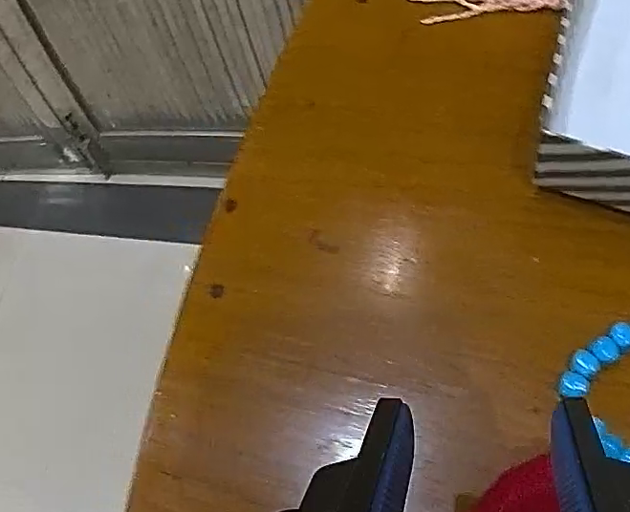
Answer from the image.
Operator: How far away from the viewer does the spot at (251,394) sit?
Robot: 22.0 centimeters
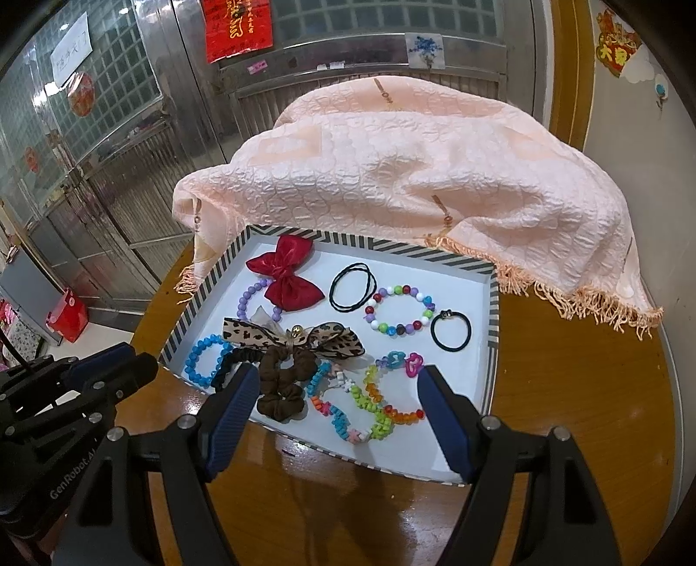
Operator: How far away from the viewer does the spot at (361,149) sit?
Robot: 31.7 centimeters
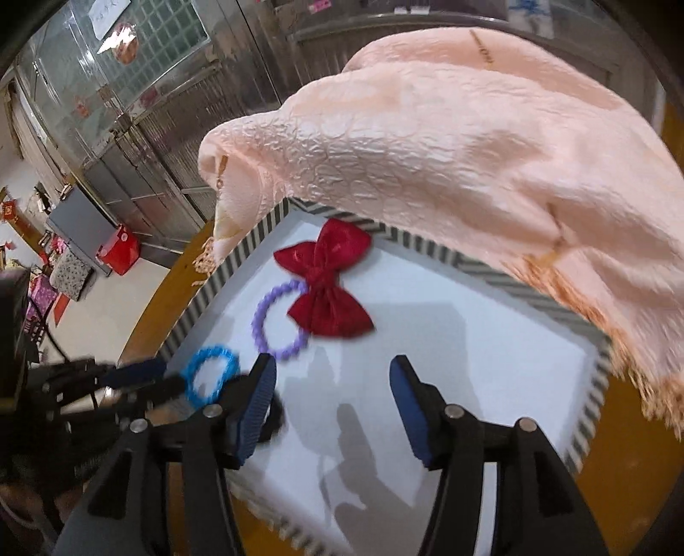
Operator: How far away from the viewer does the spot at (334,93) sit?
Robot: 20.3 centimeters
